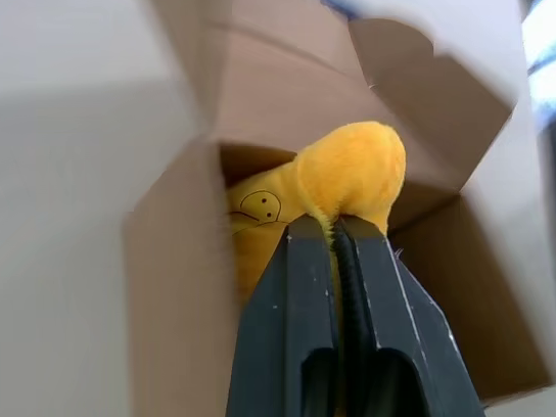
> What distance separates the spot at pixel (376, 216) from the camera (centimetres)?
about 10.1 cm
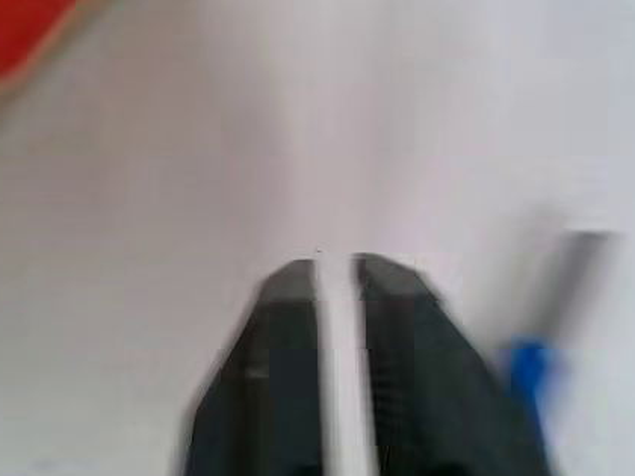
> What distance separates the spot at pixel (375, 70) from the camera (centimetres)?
about 17.1 cm
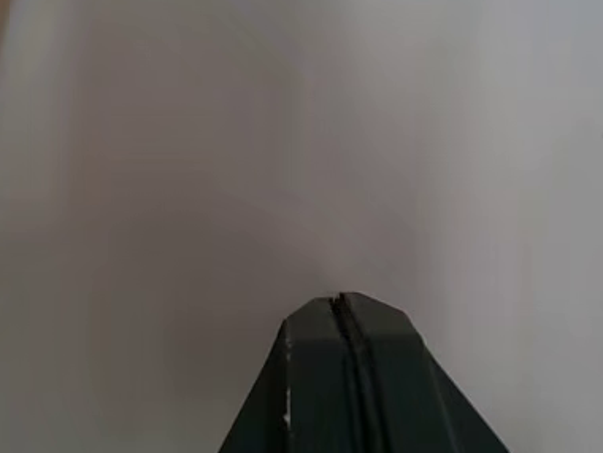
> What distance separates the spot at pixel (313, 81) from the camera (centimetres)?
about 12.2 cm
